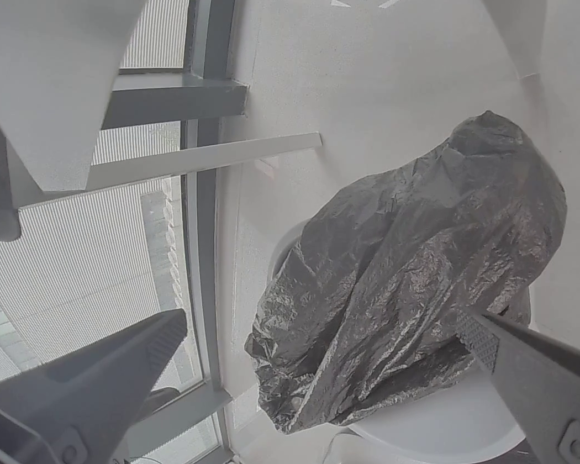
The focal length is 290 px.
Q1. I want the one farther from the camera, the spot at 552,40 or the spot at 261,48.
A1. the spot at 261,48

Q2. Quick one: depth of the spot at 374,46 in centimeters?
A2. approximately 32.3 centimetres

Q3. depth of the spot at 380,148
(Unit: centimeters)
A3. approximately 38.0 centimetres

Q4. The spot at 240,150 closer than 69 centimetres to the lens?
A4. yes

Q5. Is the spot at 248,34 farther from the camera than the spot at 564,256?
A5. yes

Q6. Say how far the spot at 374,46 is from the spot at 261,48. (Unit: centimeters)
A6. approximately 24.3 centimetres

